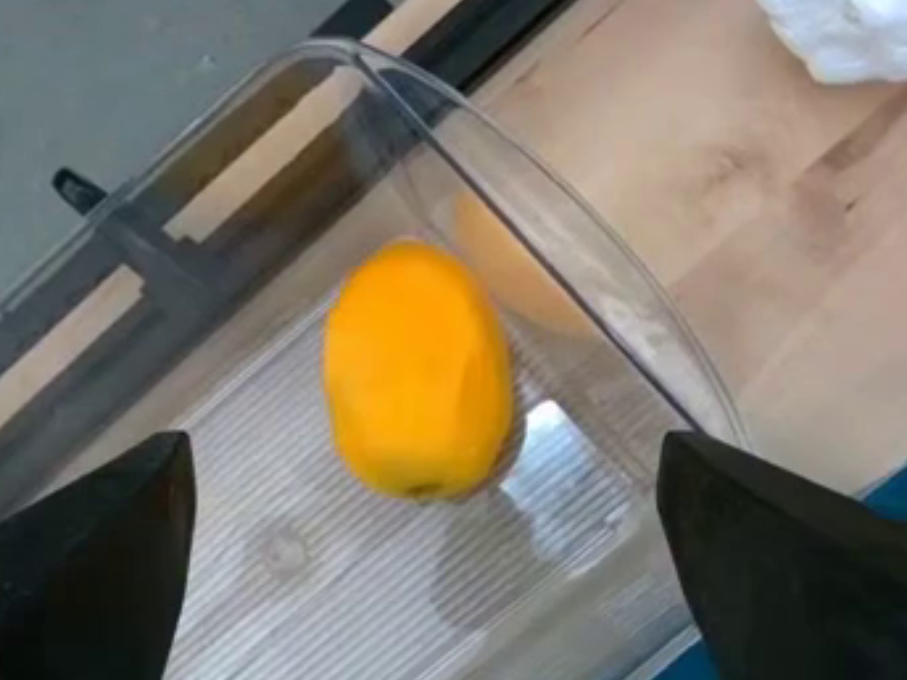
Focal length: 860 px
(1) Does the yellow-orange fruit lie closer than 0.08m to the tips of the claw? Write 1 for yes and 0 for no.
Solution: 0
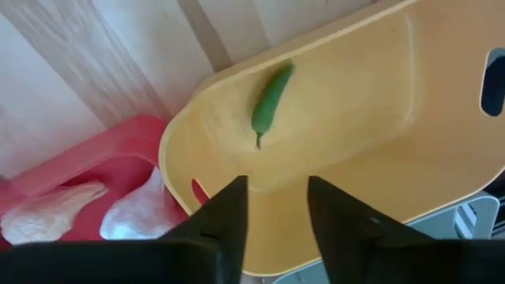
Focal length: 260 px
(2) Does the green chilli lie closer than 0.05m to the tips of the claw? Write 1 for yes and 0 for no.
Solution: 0
